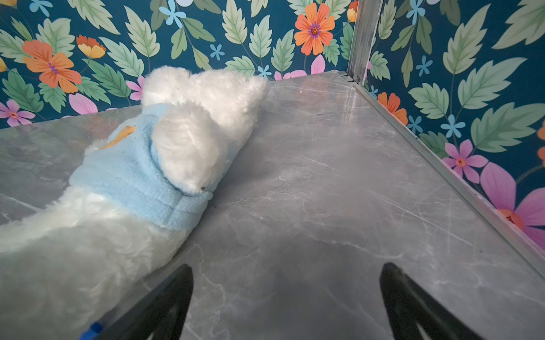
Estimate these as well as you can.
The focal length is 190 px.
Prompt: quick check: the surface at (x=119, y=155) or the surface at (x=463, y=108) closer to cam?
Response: the surface at (x=119, y=155)

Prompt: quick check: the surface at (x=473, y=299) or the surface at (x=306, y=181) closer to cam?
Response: the surface at (x=473, y=299)

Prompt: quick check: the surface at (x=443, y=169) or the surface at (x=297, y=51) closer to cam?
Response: the surface at (x=443, y=169)

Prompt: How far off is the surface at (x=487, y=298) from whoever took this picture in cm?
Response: 14.9 cm

